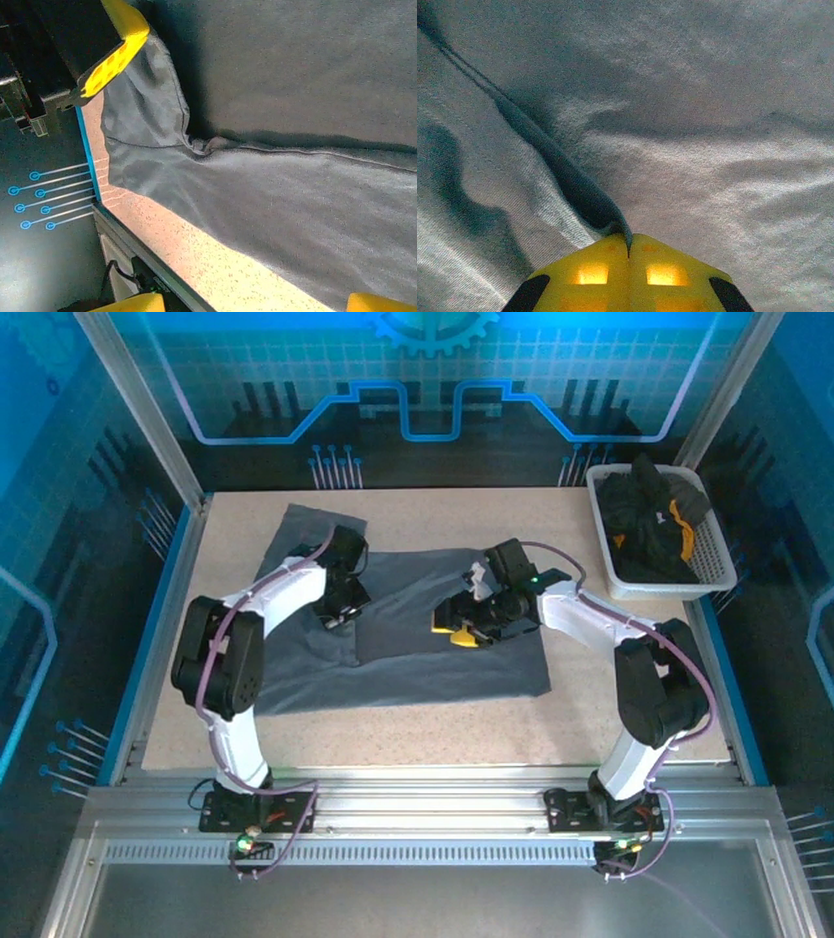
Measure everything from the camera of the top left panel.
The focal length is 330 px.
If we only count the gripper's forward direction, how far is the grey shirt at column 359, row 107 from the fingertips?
The grey shirt at column 359, row 107 is 10.5cm ahead.
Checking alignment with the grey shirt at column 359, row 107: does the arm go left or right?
My answer: right.
